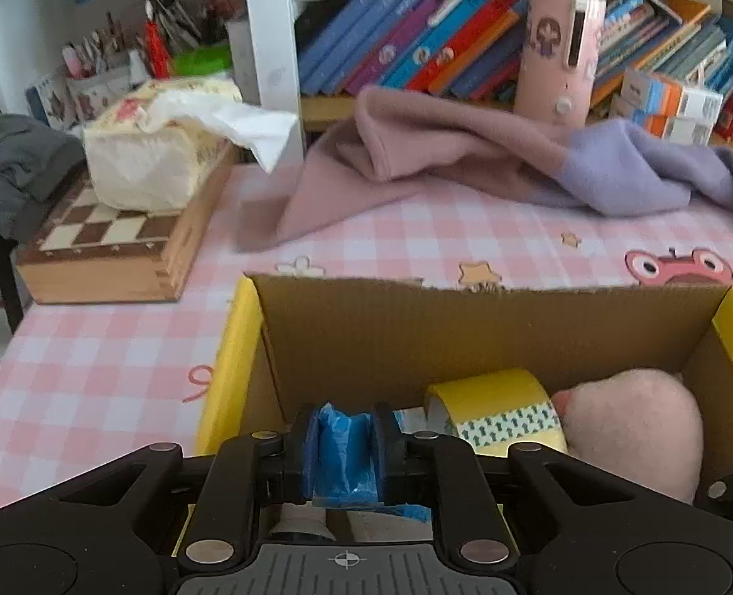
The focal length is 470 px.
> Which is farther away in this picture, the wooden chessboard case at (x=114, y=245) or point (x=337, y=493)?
The wooden chessboard case at (x=114, y=245).
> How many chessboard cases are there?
There is one chessboard case.
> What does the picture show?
A black gripper holds something blue over an open box on a pink checked tablecloth, with tissues, a cloth and books behind.
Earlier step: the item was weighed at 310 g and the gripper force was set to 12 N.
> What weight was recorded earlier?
The recorded weight was 310 g.
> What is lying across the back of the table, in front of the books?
It is a soft pink and purple cloth.
